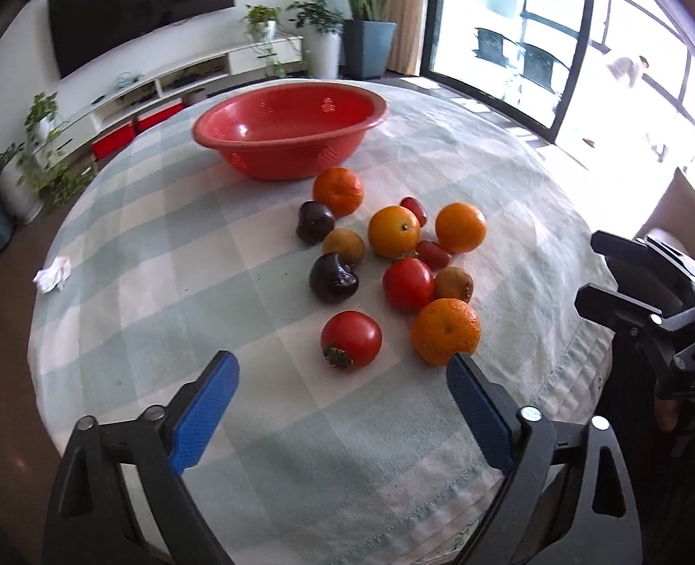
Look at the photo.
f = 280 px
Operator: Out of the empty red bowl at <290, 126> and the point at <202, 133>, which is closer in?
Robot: point at <202, 133>
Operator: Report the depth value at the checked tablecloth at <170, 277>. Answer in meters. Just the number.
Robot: 0.188
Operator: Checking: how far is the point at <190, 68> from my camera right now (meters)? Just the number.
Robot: 1.334
